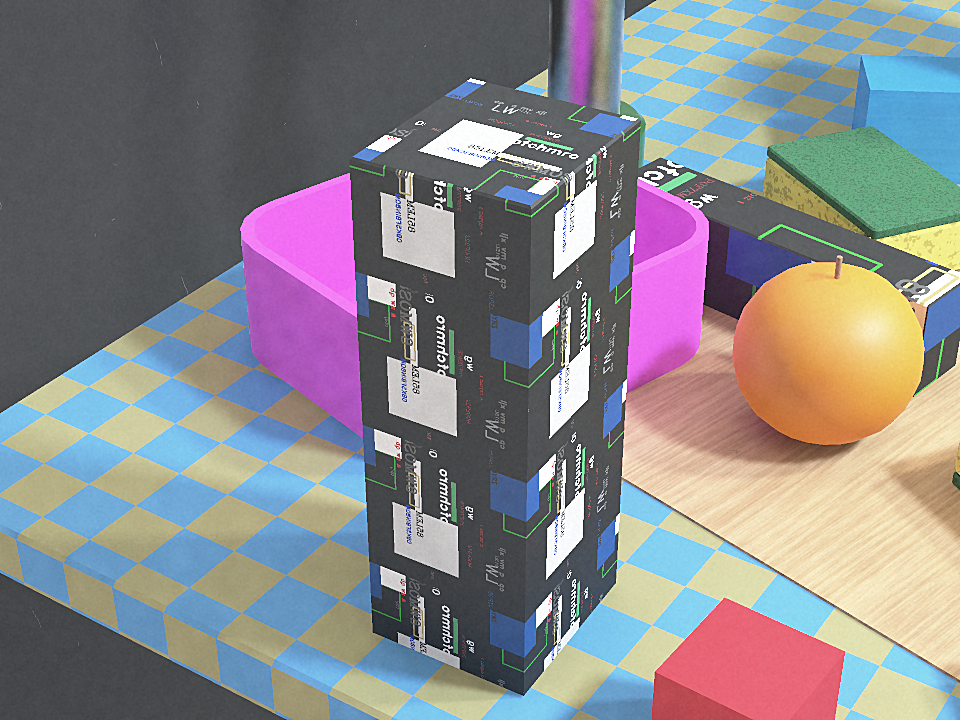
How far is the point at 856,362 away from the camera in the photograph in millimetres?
689

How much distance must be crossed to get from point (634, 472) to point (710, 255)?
0.486 ft

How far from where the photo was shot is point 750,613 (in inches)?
22.69

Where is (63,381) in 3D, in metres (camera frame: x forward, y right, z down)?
(0.782, -0.194, 0.010)

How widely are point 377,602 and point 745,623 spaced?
0.139 meters

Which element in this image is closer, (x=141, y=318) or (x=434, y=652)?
(x=434, y=652)

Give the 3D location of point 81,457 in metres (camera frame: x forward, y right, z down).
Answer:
(0.732, -0.174, 0.043)

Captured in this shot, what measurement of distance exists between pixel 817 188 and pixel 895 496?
0.218 metres

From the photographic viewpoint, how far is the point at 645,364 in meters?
0.770

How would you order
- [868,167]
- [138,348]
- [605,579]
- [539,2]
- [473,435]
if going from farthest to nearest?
[539,2] → [868,167] → [138,348] → [605,579] → [473,435]

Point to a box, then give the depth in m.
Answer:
[494, 372], 0.539 m

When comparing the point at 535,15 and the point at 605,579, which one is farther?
the point at 535,15

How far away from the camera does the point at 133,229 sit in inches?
39.76

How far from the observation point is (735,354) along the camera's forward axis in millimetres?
727

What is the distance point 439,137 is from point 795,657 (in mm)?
208

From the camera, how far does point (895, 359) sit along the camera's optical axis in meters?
0.695

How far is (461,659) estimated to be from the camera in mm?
616

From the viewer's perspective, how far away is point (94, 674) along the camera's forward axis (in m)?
1.110
